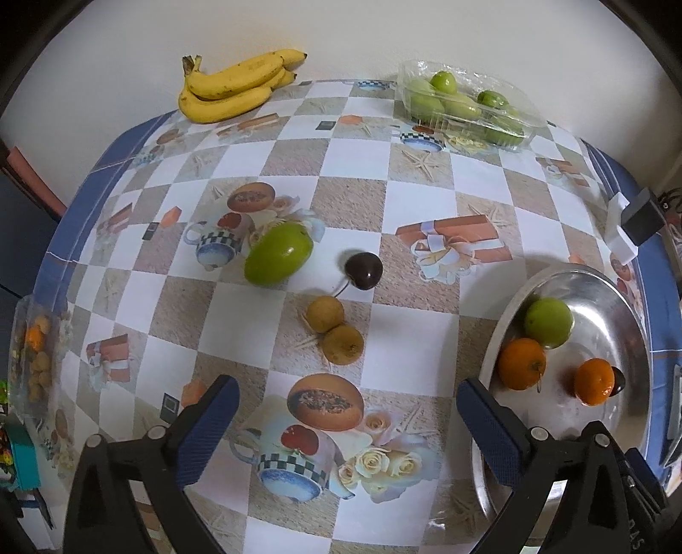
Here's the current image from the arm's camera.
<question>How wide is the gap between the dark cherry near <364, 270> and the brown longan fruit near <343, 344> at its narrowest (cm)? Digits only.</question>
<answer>3.1</answer>
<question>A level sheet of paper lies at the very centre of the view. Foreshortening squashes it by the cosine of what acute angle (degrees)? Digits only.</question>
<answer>25</answer>
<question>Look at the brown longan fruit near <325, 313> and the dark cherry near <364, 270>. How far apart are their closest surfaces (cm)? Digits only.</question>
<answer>1.7</answer>
